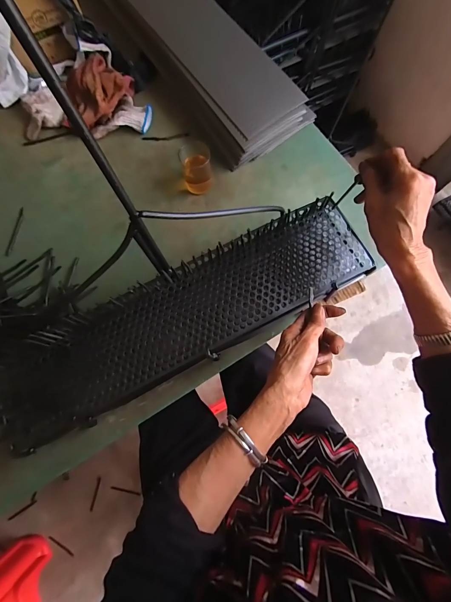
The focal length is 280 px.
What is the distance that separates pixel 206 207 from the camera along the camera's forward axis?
0.56m

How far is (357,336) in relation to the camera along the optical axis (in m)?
1.11

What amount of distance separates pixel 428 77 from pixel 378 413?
1.29 m

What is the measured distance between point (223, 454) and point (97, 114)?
669 mm

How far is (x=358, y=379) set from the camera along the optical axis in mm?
1074

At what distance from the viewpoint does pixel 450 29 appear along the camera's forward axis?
0.95 metres

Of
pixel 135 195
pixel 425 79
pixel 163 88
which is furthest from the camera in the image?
pixel 425 79

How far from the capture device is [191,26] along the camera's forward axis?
58.5cm

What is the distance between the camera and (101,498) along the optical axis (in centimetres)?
98.0

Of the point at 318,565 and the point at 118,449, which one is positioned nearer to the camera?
the point at 318,565

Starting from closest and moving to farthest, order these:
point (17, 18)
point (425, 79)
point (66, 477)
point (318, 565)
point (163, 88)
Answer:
point (17, 18)
point (318, 565)
point (163, 88)
point (66, 477)
point (425, 79)

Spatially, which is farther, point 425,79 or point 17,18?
point 425,79

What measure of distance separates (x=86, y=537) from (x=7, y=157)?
46.08 inches

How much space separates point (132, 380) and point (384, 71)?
5.127ft

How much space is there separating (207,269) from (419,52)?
1.32 metres

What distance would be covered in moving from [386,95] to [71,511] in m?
2.06

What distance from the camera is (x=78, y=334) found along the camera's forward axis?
437mm

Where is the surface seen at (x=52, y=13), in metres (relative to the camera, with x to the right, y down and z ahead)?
(-0.333, -0.551, 0.538)

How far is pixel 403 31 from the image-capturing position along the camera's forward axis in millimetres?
1063

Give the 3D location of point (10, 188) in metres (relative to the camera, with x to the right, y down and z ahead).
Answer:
(-0.443, -0.231, 0.578)

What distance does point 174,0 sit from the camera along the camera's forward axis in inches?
23.43

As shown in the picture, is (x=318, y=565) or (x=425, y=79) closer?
(x=318, y=565)

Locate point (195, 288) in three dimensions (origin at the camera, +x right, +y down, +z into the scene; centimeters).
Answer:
(-4.6, -2.0, 43.9)
